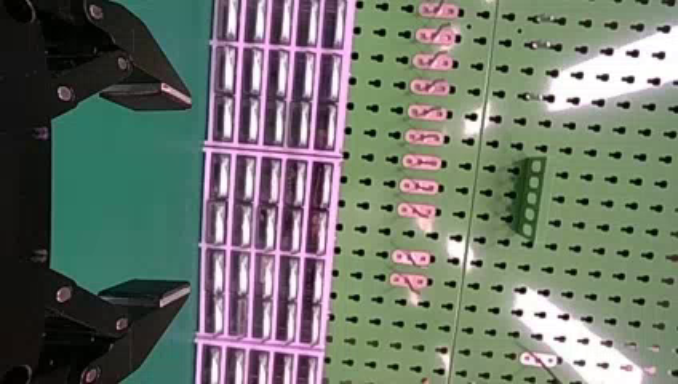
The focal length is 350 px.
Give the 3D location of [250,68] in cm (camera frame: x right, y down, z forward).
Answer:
(-14.5, -20.5, 55.4)

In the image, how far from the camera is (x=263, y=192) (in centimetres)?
57.0

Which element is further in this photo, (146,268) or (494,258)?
(494,258)

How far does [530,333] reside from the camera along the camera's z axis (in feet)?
2.398

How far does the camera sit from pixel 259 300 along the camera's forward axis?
1.944ft

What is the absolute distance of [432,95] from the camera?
2.264 feet

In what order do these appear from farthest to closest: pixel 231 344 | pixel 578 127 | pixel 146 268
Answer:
pixel 578 127 > pixel 231 344 > pixel 146 268

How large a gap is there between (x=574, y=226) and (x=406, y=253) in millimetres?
357

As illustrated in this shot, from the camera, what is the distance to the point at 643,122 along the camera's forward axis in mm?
680

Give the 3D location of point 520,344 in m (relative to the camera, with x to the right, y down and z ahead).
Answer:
(0.386, 0.321, 0.735)

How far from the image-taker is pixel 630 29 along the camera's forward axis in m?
0.664

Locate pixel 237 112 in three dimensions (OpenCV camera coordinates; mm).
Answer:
(-166, -133, 556)

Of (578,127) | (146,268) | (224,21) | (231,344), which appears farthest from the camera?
(578,127)

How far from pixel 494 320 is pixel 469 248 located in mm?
168

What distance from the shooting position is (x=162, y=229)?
19.27 inches

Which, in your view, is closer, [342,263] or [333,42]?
[333,42]

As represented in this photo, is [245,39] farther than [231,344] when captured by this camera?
No

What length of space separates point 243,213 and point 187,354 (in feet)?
0.861

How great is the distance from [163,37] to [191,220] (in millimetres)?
268

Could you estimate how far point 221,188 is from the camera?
56.6 centimetres

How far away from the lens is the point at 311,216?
1.878 feet

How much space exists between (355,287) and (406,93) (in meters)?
0.413

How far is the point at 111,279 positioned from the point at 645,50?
3.232 ft
